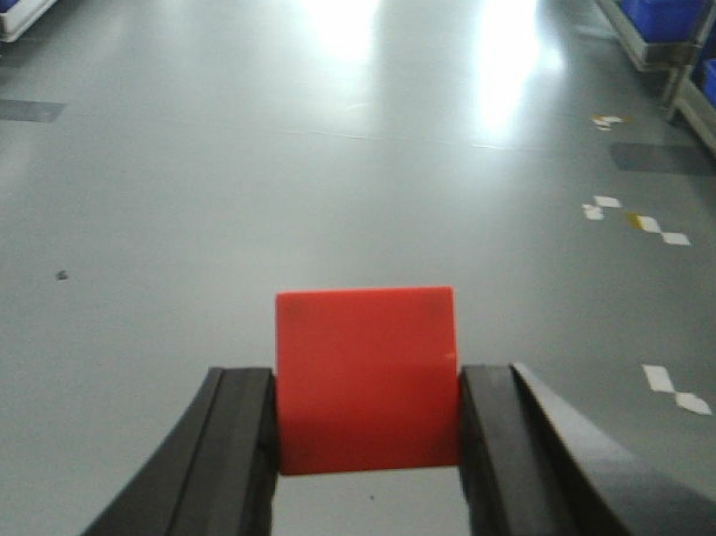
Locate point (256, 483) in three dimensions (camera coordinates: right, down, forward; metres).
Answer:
(-0.017, 0.036, 0.099)

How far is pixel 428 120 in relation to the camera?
2049 mm

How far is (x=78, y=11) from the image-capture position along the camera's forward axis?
262.1cm

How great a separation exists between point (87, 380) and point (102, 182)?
70.7cm

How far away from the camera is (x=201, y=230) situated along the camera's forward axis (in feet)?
5.214

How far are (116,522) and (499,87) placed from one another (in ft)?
7.754

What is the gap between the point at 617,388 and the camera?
1.284 m

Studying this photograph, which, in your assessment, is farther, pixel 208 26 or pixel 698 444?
pixel 208 26

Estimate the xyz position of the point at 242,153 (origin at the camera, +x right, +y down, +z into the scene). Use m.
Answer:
(-0.370, -0.369, 1.858)

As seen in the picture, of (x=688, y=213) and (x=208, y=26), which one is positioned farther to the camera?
(x=208, y=26)

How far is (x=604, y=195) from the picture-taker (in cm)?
176.9

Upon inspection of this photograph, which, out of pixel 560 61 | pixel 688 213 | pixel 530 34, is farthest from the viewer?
pixel 530 34

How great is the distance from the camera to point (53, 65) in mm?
2242

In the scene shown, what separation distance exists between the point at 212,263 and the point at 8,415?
54.4 cm

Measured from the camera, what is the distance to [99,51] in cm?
233.9

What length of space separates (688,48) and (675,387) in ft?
4.192

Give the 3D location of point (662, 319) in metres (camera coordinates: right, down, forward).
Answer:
(0.744, 0.125, 1.429)

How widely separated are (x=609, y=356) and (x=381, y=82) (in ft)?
4.512

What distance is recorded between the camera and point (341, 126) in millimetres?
2002

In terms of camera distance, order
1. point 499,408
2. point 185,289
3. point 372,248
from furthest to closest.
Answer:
point 372,248, point 185,289, point 499,408

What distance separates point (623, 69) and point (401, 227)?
1423 millimetres

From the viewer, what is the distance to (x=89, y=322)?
135.5 centimetres

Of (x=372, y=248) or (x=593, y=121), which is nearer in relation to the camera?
(x=372, y=248)
